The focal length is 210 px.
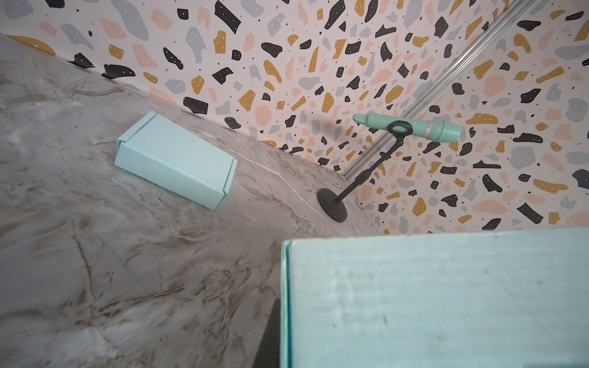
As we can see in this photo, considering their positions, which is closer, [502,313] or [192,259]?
[502,313]

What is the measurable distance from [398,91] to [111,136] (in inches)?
31.52

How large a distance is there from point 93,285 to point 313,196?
0.486 metres

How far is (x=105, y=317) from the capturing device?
19.9 centimetres

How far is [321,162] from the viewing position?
84.0 cm

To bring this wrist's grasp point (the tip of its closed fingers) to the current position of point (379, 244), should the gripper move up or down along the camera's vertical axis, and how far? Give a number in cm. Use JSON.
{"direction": "up", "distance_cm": 3.3}

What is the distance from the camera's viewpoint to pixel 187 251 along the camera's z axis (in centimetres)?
28.6

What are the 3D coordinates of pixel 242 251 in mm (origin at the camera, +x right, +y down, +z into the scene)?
(-79, 90, 342)

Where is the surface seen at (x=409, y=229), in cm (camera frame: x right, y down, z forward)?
(43.4, 12.3, 75.2)

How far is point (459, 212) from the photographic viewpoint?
2.174 feet

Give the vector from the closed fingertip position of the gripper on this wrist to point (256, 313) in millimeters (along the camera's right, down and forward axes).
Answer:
(-48, 108, 200)

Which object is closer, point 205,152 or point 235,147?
point 205,152

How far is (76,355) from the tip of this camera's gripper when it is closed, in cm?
21.3

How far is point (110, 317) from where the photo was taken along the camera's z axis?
0.202 m

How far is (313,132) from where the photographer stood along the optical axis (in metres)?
0.713

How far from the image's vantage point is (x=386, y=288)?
6.8cm

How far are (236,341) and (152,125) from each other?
31.6 cm

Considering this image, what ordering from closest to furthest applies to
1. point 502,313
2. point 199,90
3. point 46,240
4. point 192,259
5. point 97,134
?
point 502,313 < point 46,240 < point 192,259 < point 97,134 < point 199,90

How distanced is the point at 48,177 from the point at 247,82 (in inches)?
15.98

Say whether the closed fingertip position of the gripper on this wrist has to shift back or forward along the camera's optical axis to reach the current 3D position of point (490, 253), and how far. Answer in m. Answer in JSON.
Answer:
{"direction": "back", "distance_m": 0.019}

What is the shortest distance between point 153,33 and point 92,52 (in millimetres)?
112

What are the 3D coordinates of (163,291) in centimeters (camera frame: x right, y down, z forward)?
(-14.8, 10.6, 24.2)

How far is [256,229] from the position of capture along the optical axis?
391 mm

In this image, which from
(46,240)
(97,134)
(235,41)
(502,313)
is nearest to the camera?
(502,313)

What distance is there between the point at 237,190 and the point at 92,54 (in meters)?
0.349

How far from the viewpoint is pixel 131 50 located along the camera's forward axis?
0.397 m

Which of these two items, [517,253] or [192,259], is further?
[192,259]
